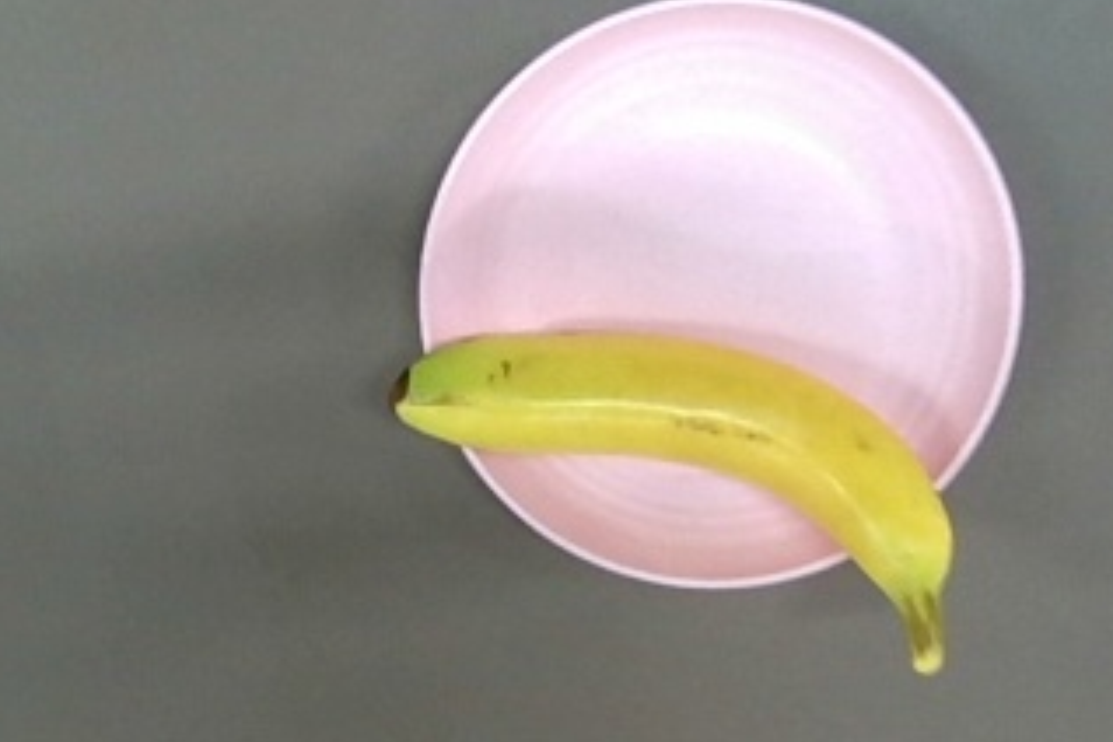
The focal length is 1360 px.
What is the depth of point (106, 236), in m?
0.483
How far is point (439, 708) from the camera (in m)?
0.531
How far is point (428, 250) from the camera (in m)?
0.450
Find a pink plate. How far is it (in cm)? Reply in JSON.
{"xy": [715, 166], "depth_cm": 45.0}
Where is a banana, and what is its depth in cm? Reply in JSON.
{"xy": [747, 418], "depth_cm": 43.9}
